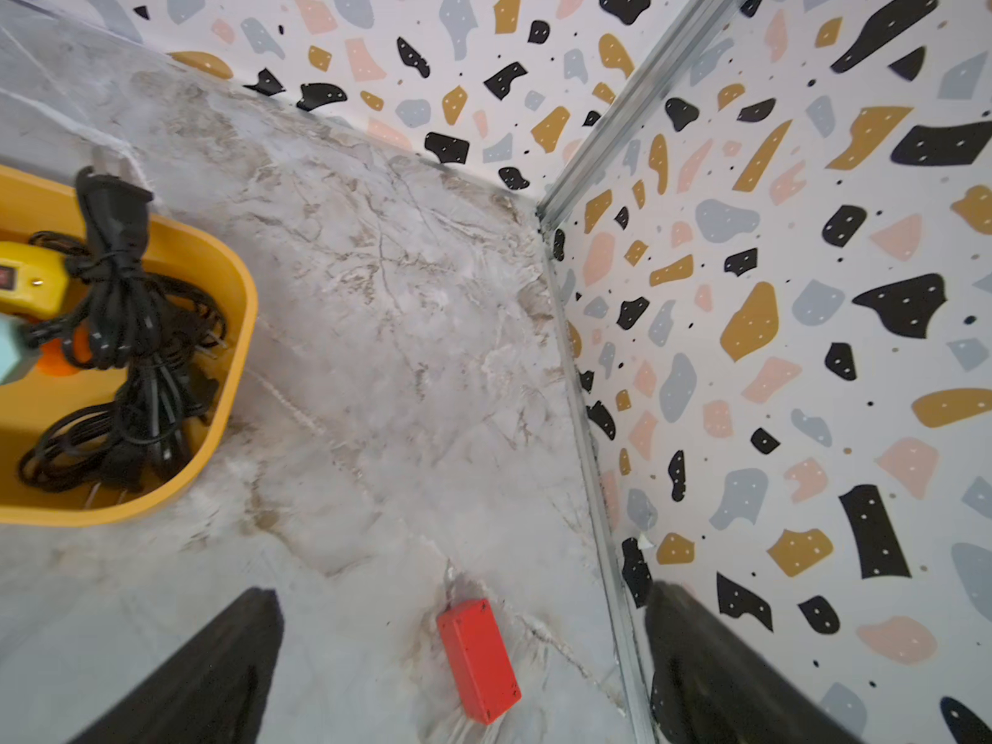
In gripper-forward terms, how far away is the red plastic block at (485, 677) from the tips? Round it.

about 0.09 m

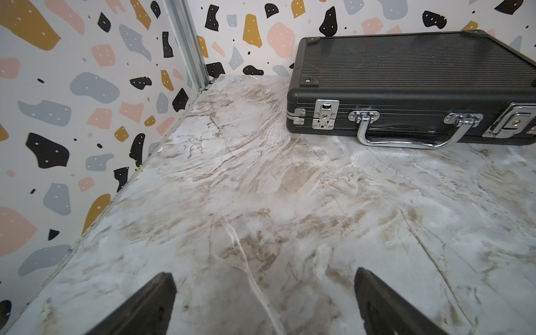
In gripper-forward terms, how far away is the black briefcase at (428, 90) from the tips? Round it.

about 0.17 m

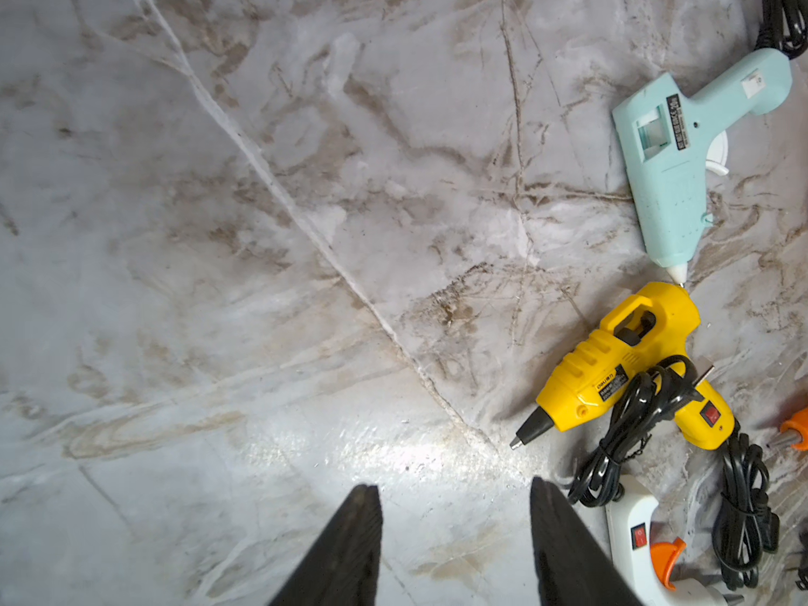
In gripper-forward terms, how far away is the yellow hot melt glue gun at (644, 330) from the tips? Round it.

about 0.12 m

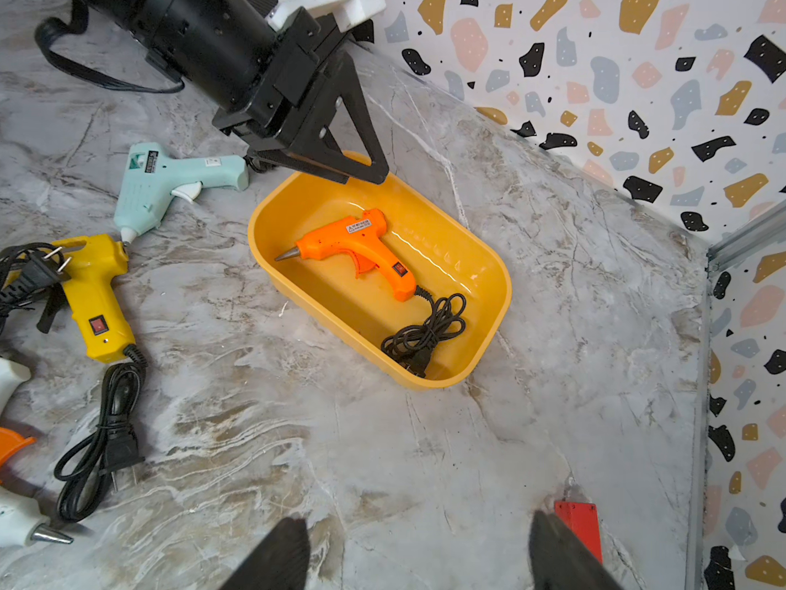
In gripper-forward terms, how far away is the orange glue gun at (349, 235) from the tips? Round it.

about 0.34 m

